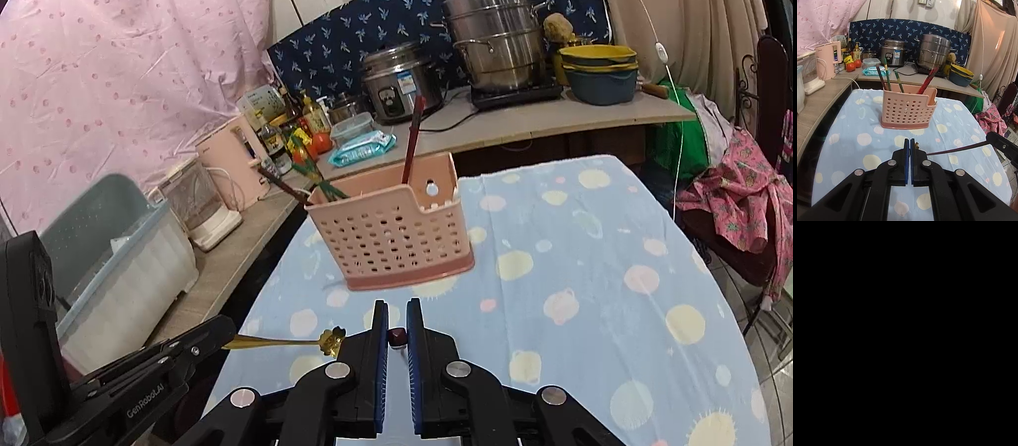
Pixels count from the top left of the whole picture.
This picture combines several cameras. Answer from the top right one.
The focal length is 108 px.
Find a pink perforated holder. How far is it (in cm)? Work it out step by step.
Location: (908, 112)
Edges: (882, 105), (935, 108)
Apparent size = sqrt((935 - 882)^2 + (108 - 105)^2) = 53 px
Physical size ≈ 17.9 cm
Distance = focal length * physical size / apparent size = 108 * 17.9 / 53 = 36.5 cm
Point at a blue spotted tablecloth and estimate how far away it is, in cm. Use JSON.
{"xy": [867, 140], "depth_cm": 31.9}
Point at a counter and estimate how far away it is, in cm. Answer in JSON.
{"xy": [909, 78], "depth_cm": 75.0}
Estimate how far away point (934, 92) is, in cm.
38.6
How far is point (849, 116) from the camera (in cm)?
37.7
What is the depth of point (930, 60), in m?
0.829
